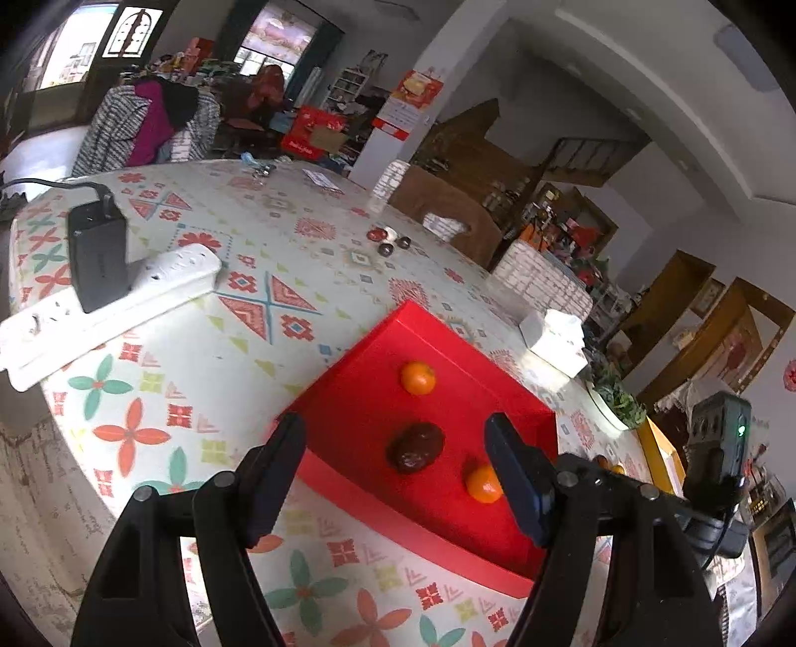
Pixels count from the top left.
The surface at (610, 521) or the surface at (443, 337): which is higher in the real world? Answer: It's the surface at (610, 521).
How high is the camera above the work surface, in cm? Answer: It's 18.7 cm up.
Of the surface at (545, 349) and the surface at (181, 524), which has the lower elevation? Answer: It's the surface at (545, 349).
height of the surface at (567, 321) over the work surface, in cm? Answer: It's 8.0 cm up.
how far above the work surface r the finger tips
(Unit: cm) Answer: The tips are 9.3 cm up.
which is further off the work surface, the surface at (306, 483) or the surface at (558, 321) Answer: The surface at (558, 321) is higher.
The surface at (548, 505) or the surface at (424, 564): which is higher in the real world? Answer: It's the surface at (548, 505).
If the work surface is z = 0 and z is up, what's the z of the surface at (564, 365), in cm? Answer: It's 1.7 cm up.
